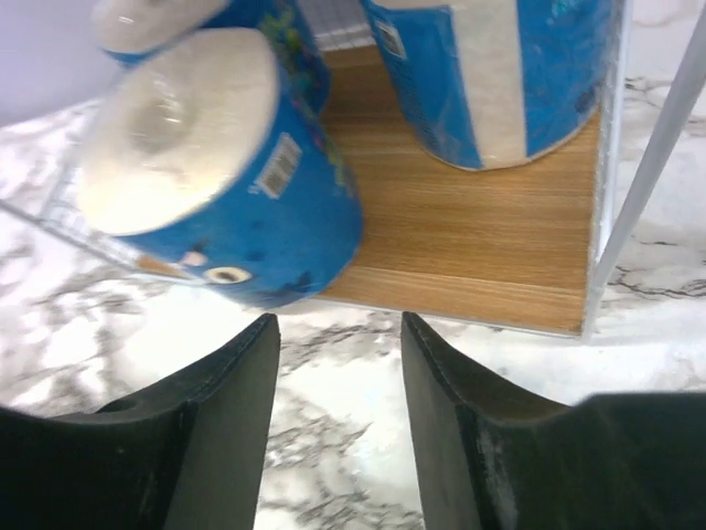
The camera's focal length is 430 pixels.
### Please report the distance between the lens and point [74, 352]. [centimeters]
approx. 32.4 cm

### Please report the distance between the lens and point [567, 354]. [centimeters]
approx. 20.3 cm

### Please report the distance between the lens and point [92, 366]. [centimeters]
approx. 31.3 cm

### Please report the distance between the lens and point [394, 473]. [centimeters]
approx. 21.1 cm

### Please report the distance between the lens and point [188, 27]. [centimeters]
approx. 21.2 cm

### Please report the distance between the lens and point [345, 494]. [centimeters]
approx. 21.6 cm

